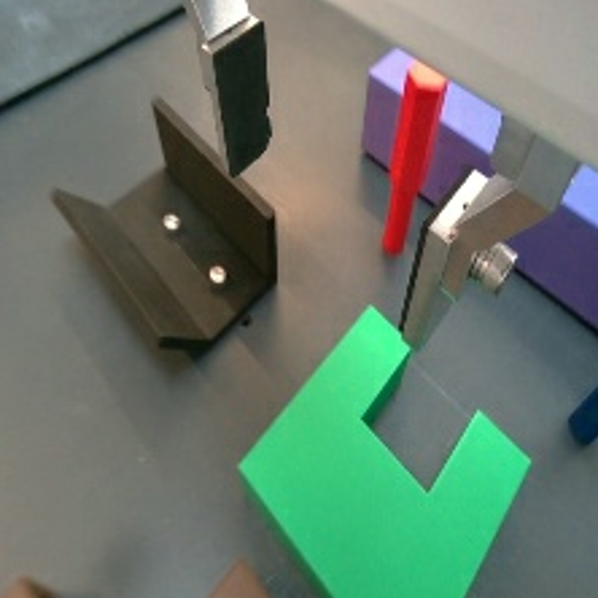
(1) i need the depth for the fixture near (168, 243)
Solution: The depth is 29 centimeters.
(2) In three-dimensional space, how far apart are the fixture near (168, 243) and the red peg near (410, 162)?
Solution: Straight line: 16 centimeters.
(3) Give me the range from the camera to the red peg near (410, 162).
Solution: Depth: 24 centimeters.
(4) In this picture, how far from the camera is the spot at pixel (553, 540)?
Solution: The spot at pixel (553, 540) sits about 21 centimeters away.
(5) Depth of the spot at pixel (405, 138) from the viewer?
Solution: Roughly 24 centimeters from the viewpoint.
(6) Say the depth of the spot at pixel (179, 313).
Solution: 25 centimeters from the camera.
